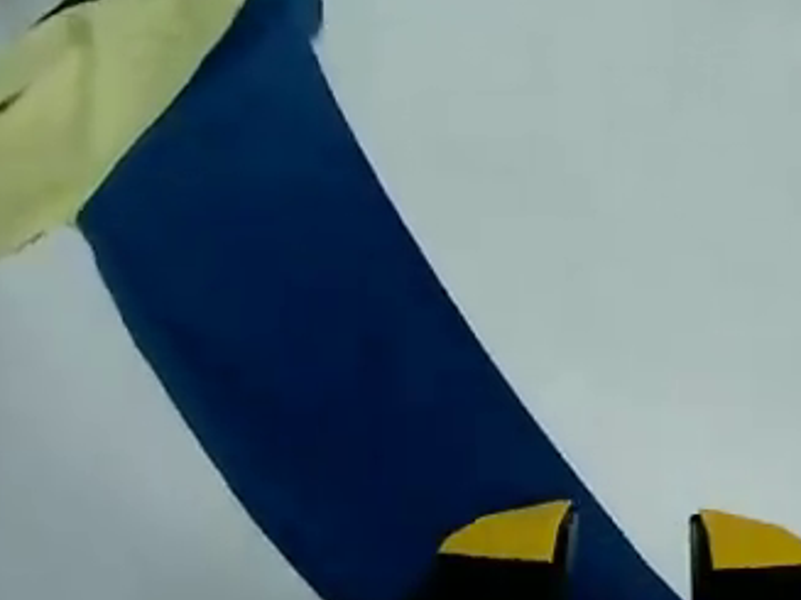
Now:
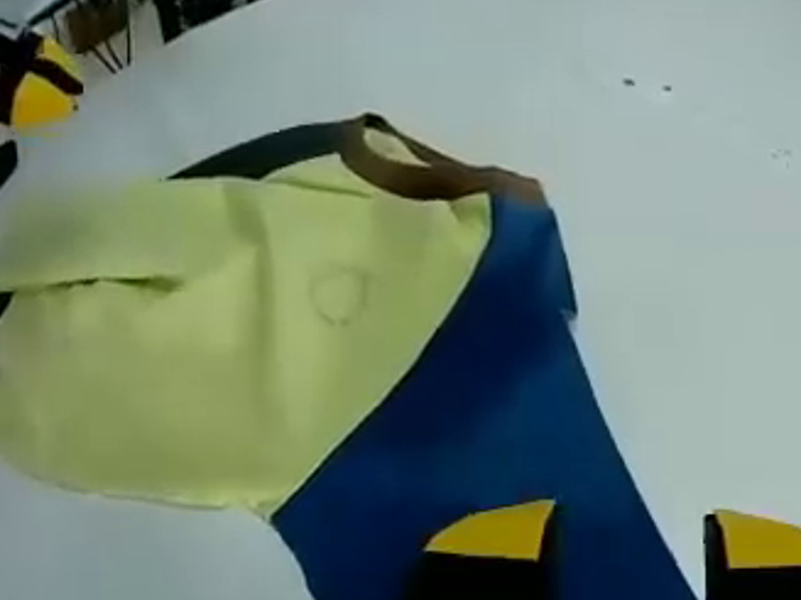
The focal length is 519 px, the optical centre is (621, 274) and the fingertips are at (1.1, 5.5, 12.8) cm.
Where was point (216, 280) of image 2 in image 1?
[53, 76]
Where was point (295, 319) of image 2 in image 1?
[108, 79]
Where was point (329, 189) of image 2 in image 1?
out of view
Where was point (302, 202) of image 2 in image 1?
[121, 4]
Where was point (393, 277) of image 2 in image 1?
[182, 29]
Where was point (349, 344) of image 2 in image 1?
[147, 82]
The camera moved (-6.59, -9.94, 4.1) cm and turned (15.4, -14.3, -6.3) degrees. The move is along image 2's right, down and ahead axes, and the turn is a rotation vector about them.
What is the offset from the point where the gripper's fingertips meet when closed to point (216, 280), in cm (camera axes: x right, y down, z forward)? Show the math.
Same point in image 1: (53, 76)
Lens distortion: too large to triangulate
Estimated depth: about 20.4 cm
Right of the camera: about -20.6 cm
Down from the camera: about 0.3 cm
From the fingertips = (right, down, depth) - fingertips = (-20.6, 0.3, 20.4) - (1.1, 5.5, 12.8) = (-21.7, -5.2, 7.6) cm
Between the fingers? no
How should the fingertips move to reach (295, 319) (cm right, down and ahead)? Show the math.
Same point in image 1: (108, 79)
Lens distortion: too large to triangulate
Estimated depth: about 20.3 cm
Right of the camera: about -15.0 cm
Down from the camera: about 2.1 cm
From the fingertips = (right, down, depth) - fingertips = (-15.0, 2.1, 20.3) - (1.1, 5.5, 12.8) = (-16.1, -3.4, 7.5) cm
Between the fingers? no
